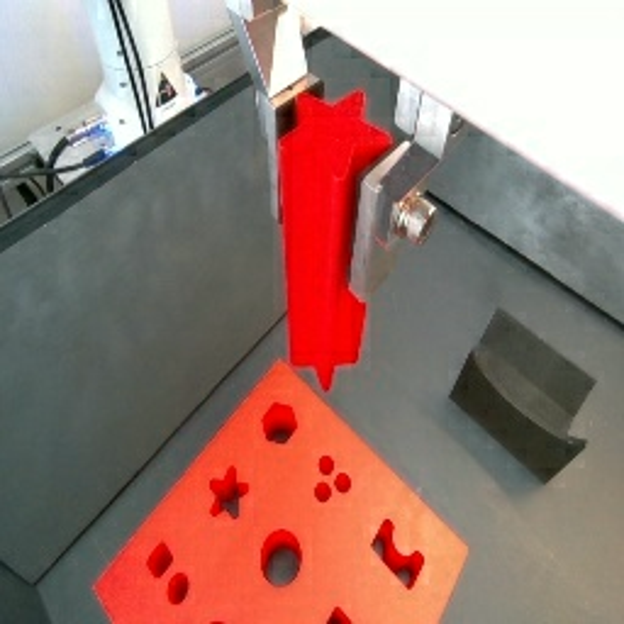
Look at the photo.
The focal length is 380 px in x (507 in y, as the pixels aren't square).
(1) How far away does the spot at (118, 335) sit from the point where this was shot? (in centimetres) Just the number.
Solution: 39.8
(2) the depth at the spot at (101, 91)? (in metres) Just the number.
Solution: 0.612
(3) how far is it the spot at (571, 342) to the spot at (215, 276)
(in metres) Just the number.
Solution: 0.463
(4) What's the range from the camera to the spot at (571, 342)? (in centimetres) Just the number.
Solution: 49.7
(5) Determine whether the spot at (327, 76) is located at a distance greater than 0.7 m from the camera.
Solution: No.
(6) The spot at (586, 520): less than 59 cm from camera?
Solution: Yes.
